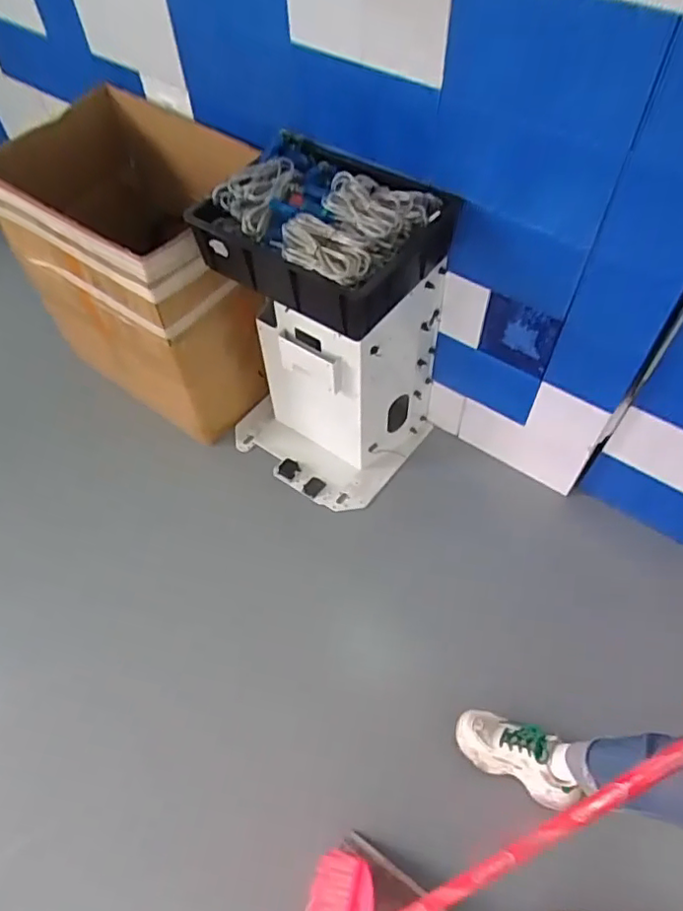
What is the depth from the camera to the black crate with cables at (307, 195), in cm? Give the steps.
Opposite edges: (228, 182), (426, 279)
True size parallel to the image plane: about 38.2 cm
Size in the image = sqrt((426 - 228)^2 + (279 - 182)^2) = 220 px
Focal length: about 590 px
Distance from the camera = focal length * true size / size in the image = 590 * 38.2 / 220 = 102.4 cm
